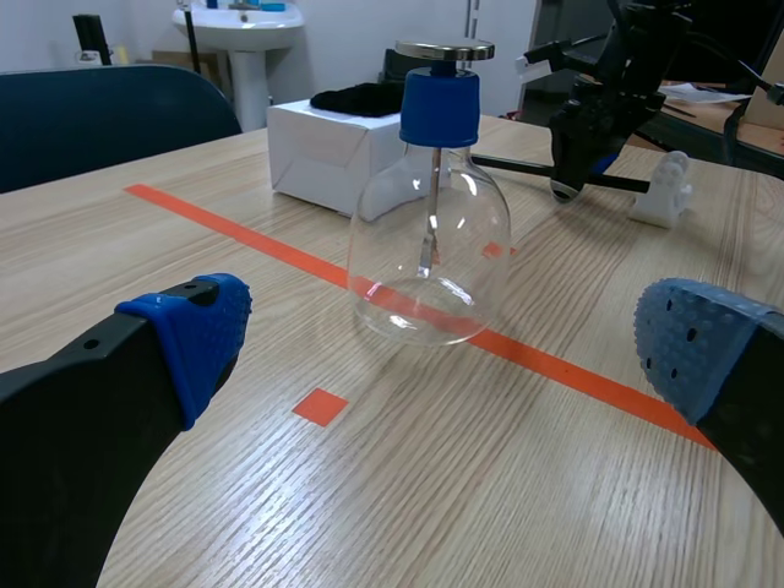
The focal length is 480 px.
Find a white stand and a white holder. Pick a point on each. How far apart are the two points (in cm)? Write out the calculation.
White stand: pixel (249, 66), depth ≈ 214.3 cm
White holder: pixel (657, 207), depth ≈ 44.0 cm
Difference in the image plane ≈ 132.3 cm
Depth difference = 214.3 − 44.0 = 170.3 cm
Distance = √(difference in the image plane² + depth difference²) = √(132.3² + 170.3²) = 215.7 cm
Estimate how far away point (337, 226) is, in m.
0.408
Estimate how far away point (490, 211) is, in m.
0.252
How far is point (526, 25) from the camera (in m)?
2.603
